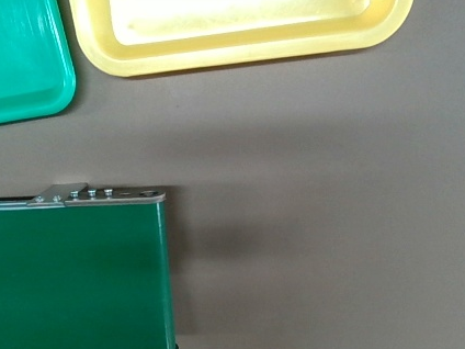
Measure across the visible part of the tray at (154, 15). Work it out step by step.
True size: about 26.1 cm
Edges: (74, 18), (405, 18)
Size in the image = 405 - 74 = 331 px
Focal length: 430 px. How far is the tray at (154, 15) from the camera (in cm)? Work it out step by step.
Distance from the camera = focal length * true size / size in the image = 430 * 26.1 / 331 = 33.9 cm
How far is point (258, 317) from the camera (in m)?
0.458
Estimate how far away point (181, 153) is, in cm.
40.1
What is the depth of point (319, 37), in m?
0.338
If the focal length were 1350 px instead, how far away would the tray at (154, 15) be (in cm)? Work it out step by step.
Distance from the camera = focal length * true size / size in the image = 1350 * 26.1 / 331 = 106.5 cm
